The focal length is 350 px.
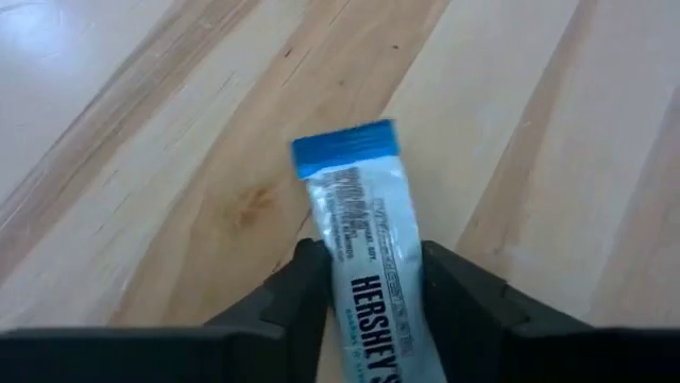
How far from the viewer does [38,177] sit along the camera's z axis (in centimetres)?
10.4

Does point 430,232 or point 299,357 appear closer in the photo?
point 299,357

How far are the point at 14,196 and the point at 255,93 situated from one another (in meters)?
0.078

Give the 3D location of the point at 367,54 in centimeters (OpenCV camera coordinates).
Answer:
(0.8, -4.7, 11.7)

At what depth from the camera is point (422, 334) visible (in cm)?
9.2

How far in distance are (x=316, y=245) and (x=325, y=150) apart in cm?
2.8

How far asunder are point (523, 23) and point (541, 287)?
0.300ft

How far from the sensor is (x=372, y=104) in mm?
114

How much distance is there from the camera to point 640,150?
11.6 cm

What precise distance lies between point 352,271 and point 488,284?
3.4 cm

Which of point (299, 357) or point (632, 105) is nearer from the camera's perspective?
point (299, 357)

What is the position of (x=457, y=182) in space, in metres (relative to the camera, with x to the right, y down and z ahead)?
(0.037, -0.004, 0.110)

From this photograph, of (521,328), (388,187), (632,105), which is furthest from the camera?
(632,105)

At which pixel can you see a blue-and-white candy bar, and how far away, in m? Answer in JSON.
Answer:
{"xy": [361, 222], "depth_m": 0.093}

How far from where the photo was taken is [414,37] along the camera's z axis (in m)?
0.119

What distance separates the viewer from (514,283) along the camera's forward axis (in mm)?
105

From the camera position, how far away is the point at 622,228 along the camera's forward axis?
110 mm

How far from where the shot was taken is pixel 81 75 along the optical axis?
0.361 feet
